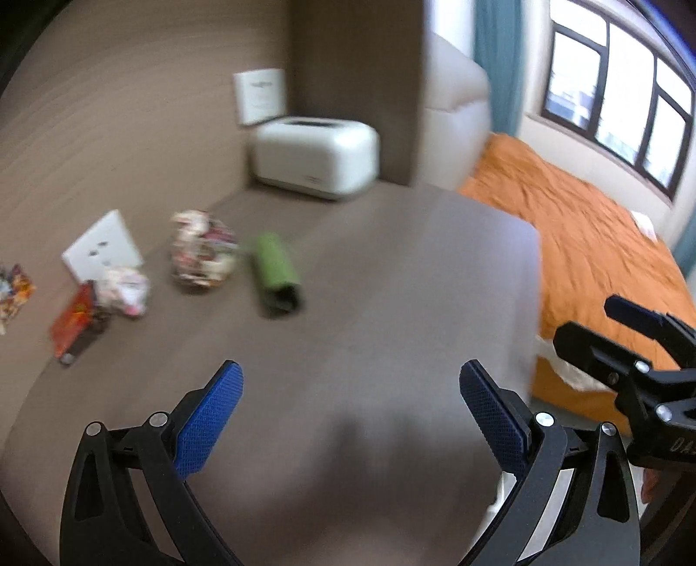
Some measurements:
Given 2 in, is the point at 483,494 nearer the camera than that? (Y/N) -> N
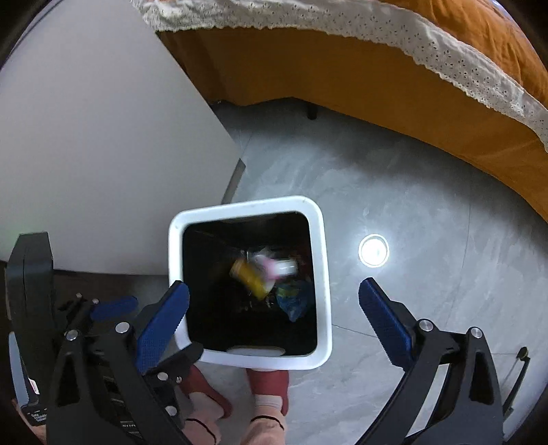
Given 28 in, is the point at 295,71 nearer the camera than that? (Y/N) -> Y
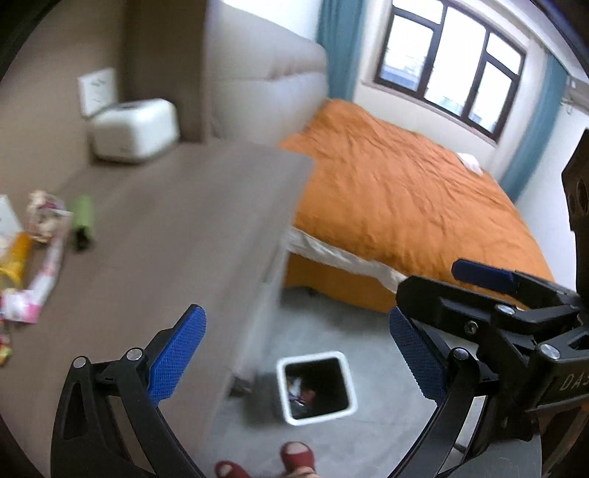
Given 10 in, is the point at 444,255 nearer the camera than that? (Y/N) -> N
